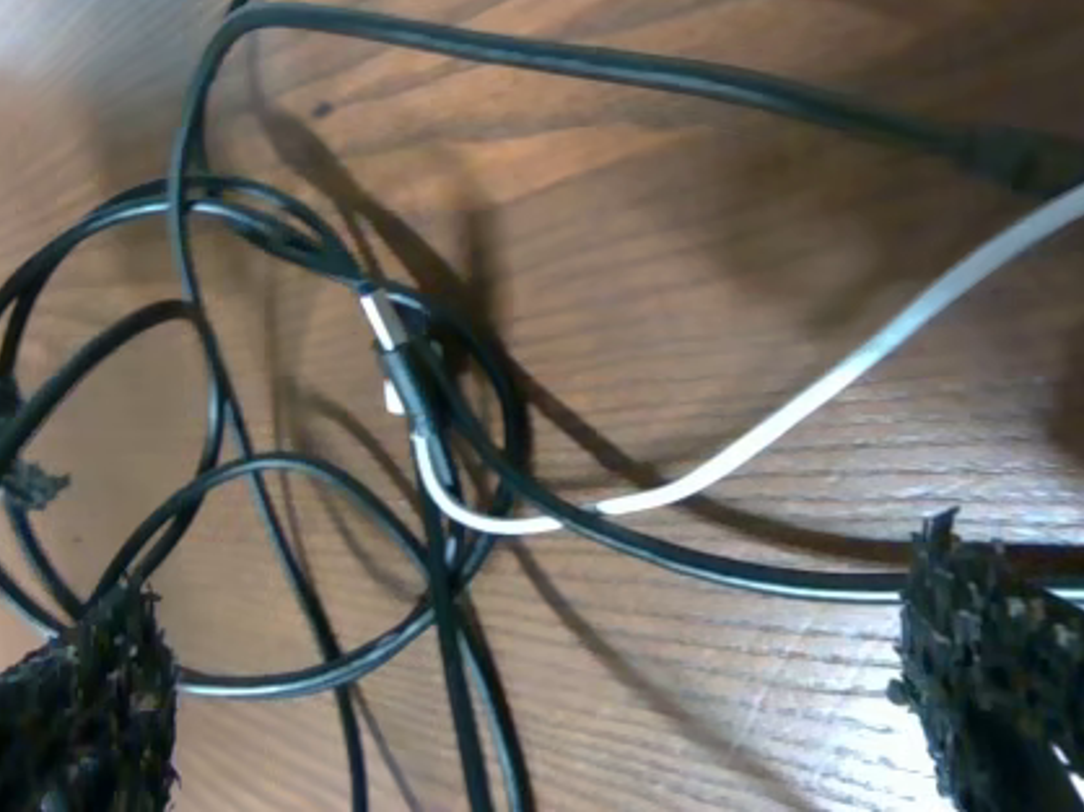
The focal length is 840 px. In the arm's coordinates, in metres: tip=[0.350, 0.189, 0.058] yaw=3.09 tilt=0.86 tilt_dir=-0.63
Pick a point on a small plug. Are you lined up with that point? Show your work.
Small plug: pixel (1041, 162)
Going straight down, the gripper lands at: (783, 547)
Gap right in the image ≈ 0.039 m
Gap up in the image ≈ 0.059 m
Image right, in the arm's axes = (cos(yaw), sin(yaw)) = (cos(3.09), sin(3.09)) = (-0.999, 0.052)
Image up, in the arm's axes = (-sin(yaw), cos(yaw)) = (-0.052, -0.999)
Move = gap right × image right + gap up × image up = 0.039 × (-0.999, 0.052) + 0.059 × (-0.052, -0.999) = (-0.042, -0.057) m
Target = tip + move = (0.350, 0.189) + (-0.042, -0.057) = (0.308, 0.132) m
Distance to move = √((-0.042)² + (-0.057)²) = 0.071 m
Lined up (within 0.02 m)? 0.071 ≥ 0.02, so no
